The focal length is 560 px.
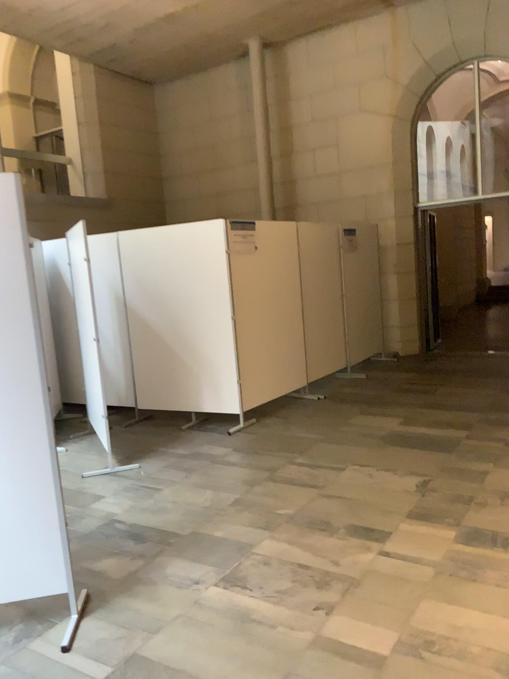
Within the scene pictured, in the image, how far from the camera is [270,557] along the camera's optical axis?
2871mm

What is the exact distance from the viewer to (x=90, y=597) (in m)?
2.64

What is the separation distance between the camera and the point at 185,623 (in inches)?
94.1

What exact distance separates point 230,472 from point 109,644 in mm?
1909

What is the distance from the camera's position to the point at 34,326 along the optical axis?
7.68ft

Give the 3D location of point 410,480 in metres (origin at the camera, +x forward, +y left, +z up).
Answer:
(3.70, -1.02, -0.94)

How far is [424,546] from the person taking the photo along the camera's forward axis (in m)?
2.86

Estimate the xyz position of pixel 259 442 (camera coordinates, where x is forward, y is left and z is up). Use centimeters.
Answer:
(479, -4, -89)

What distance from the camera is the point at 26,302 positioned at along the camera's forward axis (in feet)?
7.64

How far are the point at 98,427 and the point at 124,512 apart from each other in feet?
2.87

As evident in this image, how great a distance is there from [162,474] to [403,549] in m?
1.97

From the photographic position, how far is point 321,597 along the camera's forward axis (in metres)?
2.50

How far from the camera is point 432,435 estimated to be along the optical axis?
4.55 meters

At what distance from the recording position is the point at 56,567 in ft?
8.14

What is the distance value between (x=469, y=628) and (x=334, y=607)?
0.54m

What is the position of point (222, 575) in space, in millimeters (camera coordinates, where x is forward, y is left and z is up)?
(2734, 159, -1153)
